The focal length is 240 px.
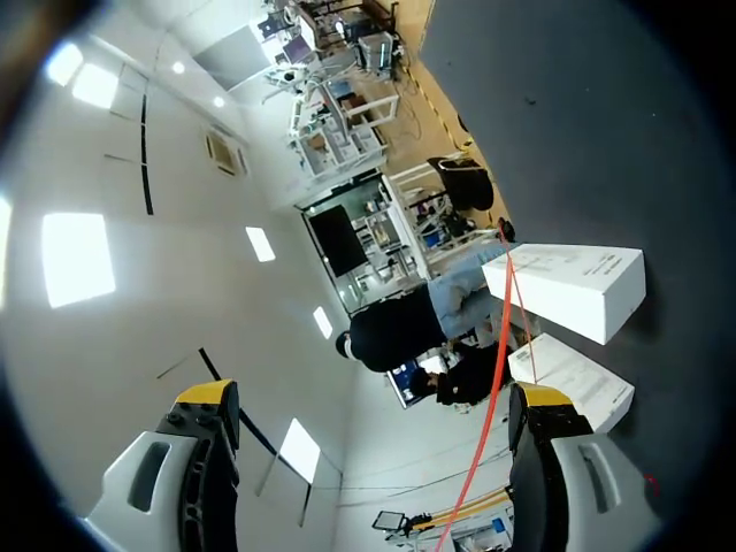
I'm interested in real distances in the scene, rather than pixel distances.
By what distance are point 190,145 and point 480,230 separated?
3.696 m

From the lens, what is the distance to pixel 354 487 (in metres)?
2.237

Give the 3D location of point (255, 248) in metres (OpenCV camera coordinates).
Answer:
(-1.781, -0.489, 3.309)

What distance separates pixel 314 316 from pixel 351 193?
297.8cm

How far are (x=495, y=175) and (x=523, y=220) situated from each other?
105 mm

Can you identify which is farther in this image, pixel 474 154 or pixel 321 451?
pixel 321 451

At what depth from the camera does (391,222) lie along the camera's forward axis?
2.088 m

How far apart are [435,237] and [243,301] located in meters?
2.712

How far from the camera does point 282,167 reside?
425.7 centimetres

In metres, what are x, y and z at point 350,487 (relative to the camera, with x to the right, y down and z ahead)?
(-0.313, 2.624, 2.260)

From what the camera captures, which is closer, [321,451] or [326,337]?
[321,451]

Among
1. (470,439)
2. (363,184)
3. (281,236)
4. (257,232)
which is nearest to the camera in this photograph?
(470,439)

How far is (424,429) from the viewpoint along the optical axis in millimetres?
2843

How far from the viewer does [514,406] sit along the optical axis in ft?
0.265

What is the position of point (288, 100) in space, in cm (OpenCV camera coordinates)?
(-178.9, -373.7, 374.2)

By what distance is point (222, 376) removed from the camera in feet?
5.496

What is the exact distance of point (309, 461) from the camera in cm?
209.7

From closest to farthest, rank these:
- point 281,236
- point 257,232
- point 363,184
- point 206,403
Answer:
point 206,403 < point 257,232 < point 281,236 < point 363,184

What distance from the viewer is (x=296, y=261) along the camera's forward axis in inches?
189.50

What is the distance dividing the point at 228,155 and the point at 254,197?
3.159 feet

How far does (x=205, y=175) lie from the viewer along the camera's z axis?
7.922 feet

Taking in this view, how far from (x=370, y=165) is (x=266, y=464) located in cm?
504.3

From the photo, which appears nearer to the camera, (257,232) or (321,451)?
(321,451)
